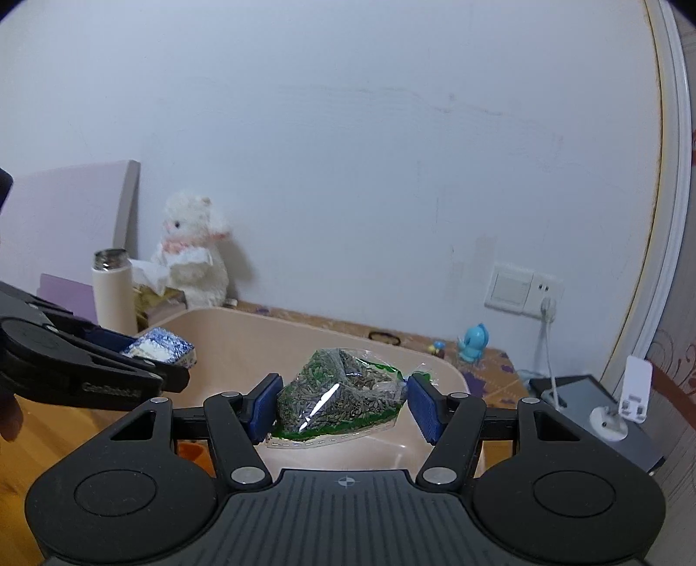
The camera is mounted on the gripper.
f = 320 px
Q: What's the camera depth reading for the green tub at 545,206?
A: This photo doesn't show any green tub.
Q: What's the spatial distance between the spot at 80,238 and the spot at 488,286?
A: I'd say 93.9 centimetres.
